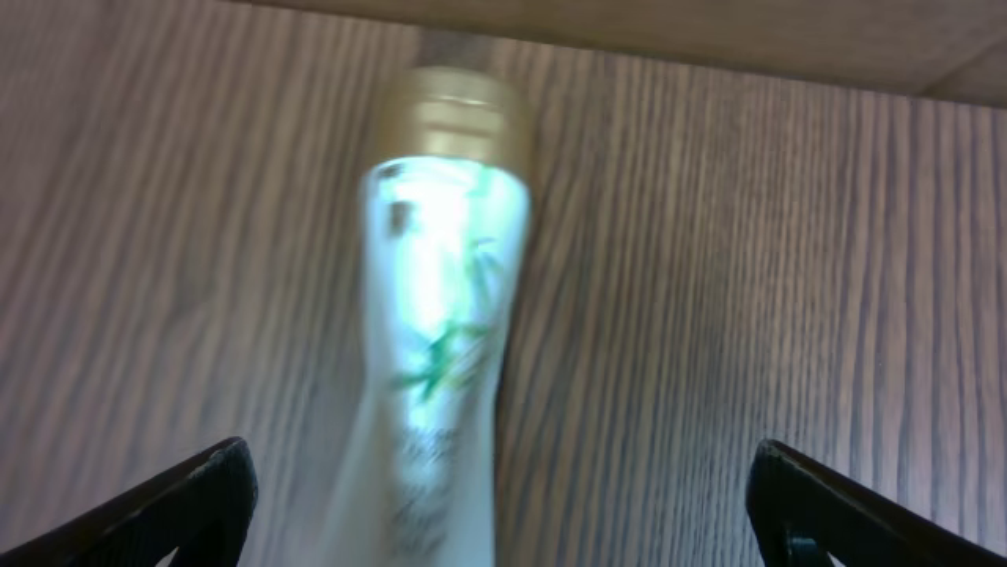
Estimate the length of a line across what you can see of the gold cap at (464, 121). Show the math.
Real size ≈ 4.3 cm
Endpoints: (378, 113), (530, 128)
Size in the image = √((530 − 378)² + (128 − 113)²) = 153 px
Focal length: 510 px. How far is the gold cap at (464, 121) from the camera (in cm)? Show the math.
Depth = focal length × real size ÷ size in the image = 510 × 4.3 ÷ 153 = 14.3 cm
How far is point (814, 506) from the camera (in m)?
0.076
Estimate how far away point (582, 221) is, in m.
0.178
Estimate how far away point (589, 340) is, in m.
0.170
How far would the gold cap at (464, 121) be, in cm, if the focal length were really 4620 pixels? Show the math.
Depth = focal length × real size ÷ size in the image = 4620 × 4.3 ÷ 153 = 129.8 cm
